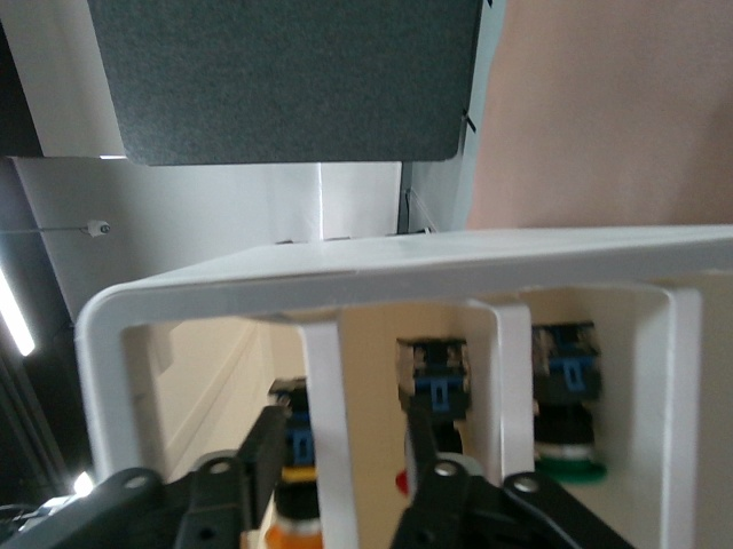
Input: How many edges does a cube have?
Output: A cube has twelve edges.
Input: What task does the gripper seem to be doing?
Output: It seems to be picking or sorting small push-button-like parts in a compartmented bin.
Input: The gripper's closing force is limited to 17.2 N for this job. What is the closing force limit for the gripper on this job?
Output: The closing force limit is 17.2 N.
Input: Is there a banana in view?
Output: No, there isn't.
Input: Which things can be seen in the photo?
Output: A white bin with compartments, small black and blue parts with coloured ends, black gripper fingers, a dark grey panel and bright lights are in view.
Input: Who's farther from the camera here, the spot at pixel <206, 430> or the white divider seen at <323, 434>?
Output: the spot at pixel <206, 430>
